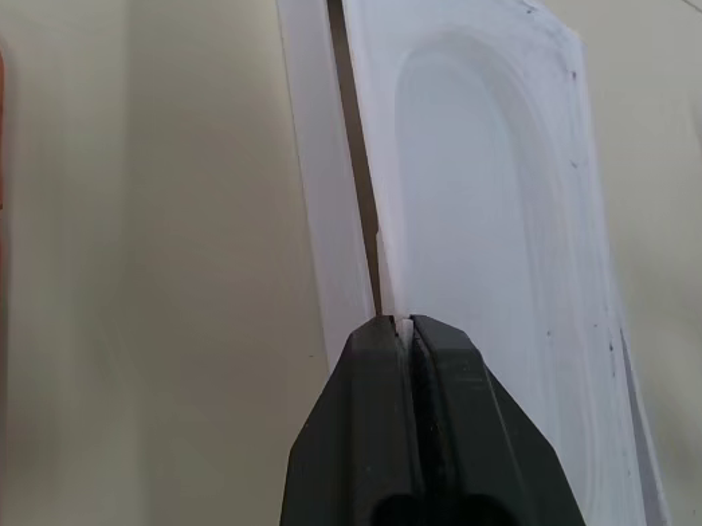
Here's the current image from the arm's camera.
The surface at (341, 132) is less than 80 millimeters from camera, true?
no
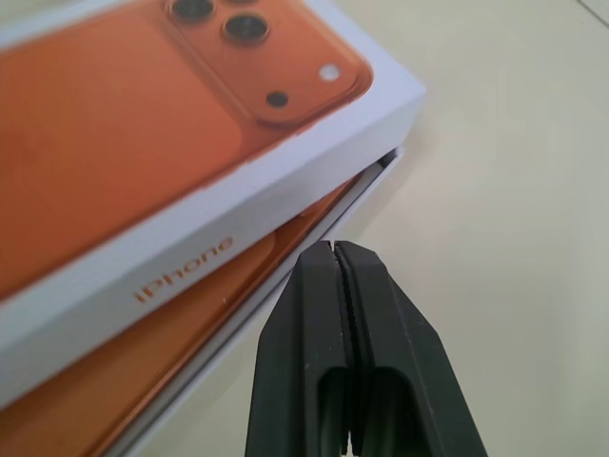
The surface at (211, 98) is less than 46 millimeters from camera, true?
no
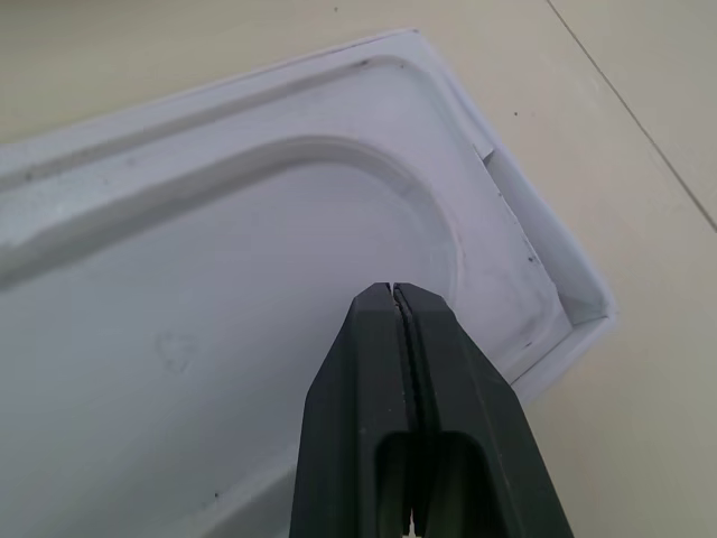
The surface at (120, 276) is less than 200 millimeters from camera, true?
yes
